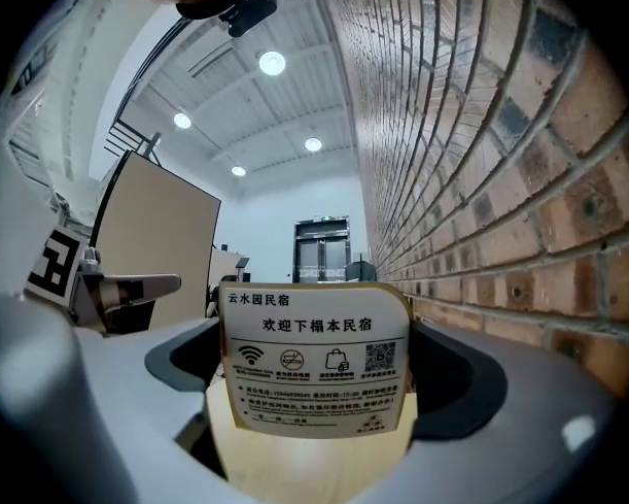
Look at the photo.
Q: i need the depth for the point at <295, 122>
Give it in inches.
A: 150.0 inches
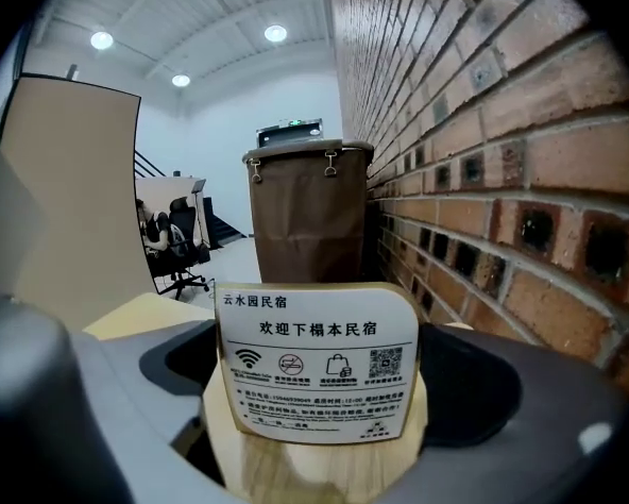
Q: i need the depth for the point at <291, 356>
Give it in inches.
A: 2.9 inches
